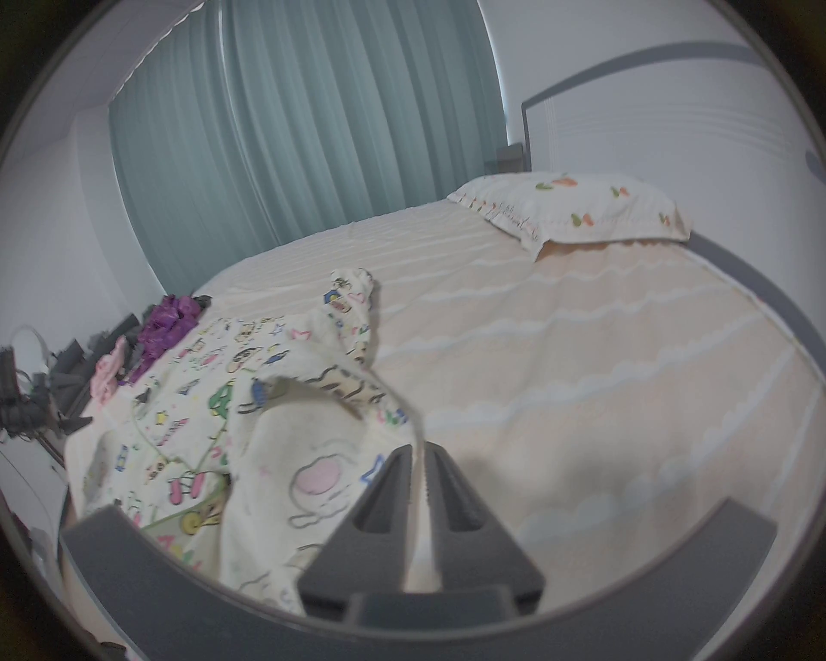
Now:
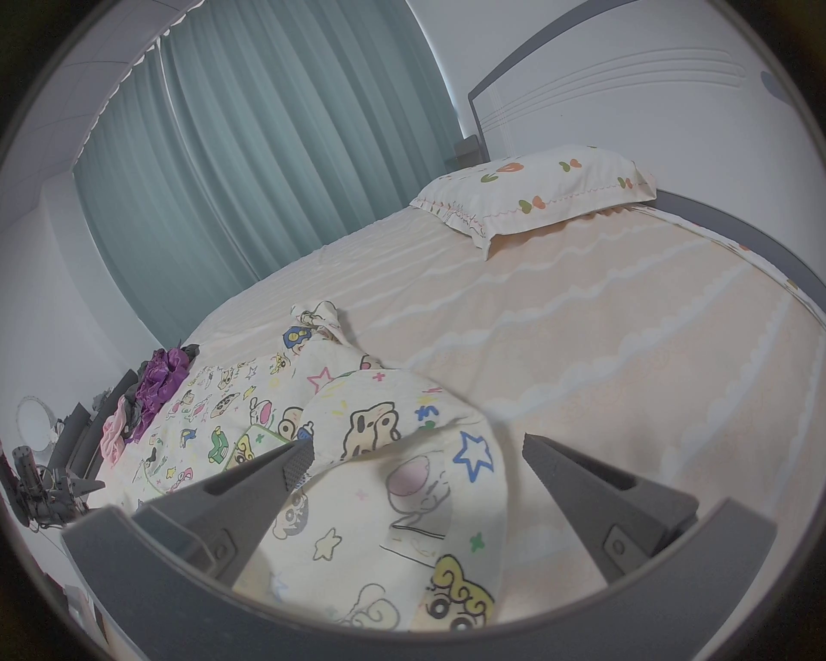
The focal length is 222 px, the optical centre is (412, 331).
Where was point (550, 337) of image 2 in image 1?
[599, 338]
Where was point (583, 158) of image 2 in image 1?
[631, 188]
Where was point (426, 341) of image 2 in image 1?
[482, 323]
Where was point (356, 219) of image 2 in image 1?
[386, 200]
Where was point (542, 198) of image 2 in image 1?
[591, 216]
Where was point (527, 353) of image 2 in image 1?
[580, 348]
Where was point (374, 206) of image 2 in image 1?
[406, 191]
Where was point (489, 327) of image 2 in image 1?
[544, 321]
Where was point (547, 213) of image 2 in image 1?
[594, 231]
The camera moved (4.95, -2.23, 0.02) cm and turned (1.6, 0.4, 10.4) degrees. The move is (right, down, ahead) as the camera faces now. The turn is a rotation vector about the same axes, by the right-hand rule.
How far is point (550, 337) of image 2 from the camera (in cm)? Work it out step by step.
Same point in image 1: (599, 338)
Lens distortion: too large to triangulate
Estimated depth ≈ 15.4 cm
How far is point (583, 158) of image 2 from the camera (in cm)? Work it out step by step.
Same point in image 1: (631, 188)
Lens distortion: too large to triangulate
Estimated depth ≈ 26.8 cm
